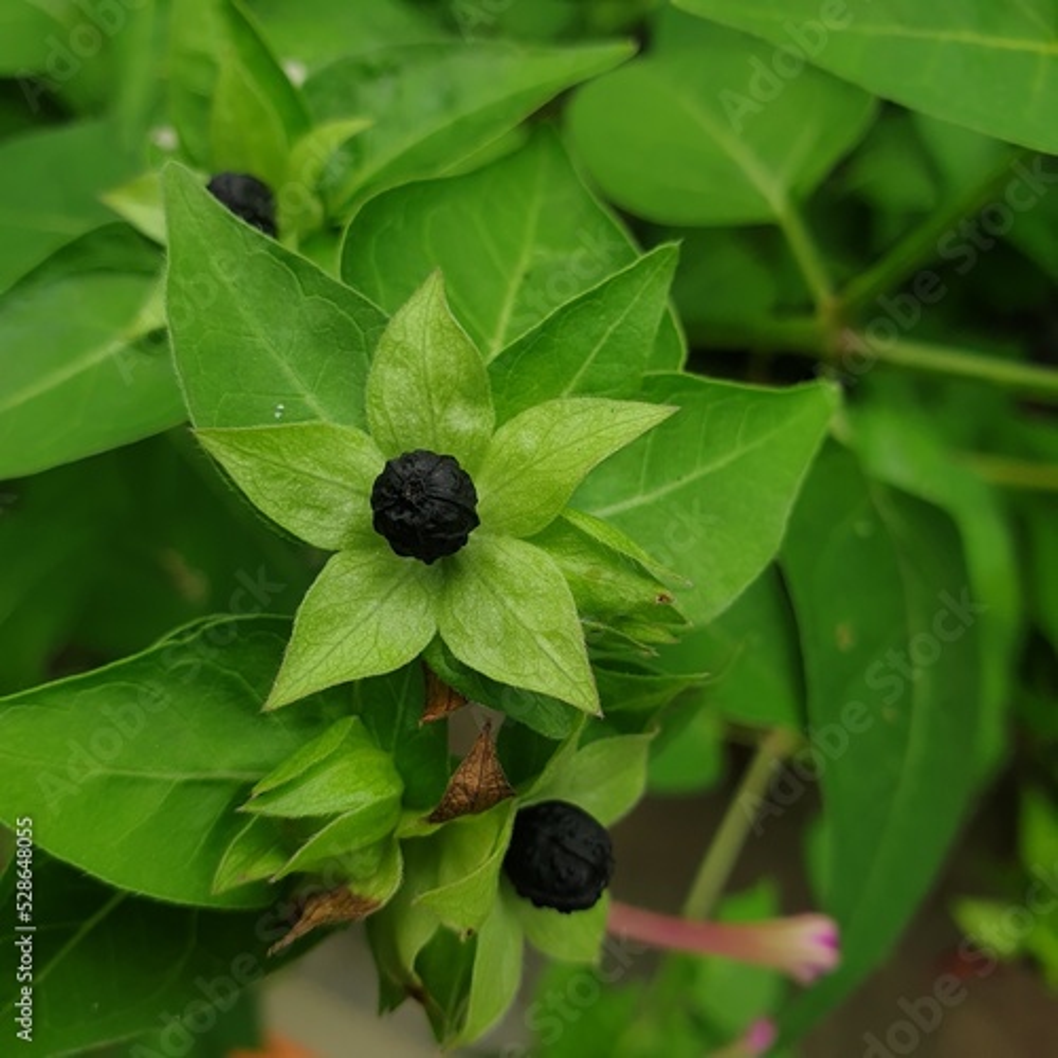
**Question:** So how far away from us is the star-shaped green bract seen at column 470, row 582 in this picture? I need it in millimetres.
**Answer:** 129 millimeters

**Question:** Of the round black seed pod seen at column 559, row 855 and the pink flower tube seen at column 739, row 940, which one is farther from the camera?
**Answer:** the pink flower tube

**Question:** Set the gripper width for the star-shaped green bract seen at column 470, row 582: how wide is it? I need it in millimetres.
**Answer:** 28 millimeters

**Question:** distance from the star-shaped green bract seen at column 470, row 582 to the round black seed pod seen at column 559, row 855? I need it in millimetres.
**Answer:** 20 millimeters

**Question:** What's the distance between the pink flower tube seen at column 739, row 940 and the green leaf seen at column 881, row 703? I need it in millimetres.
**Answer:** 38 millimeters

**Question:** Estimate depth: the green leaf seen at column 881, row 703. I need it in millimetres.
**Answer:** 187 millimeters

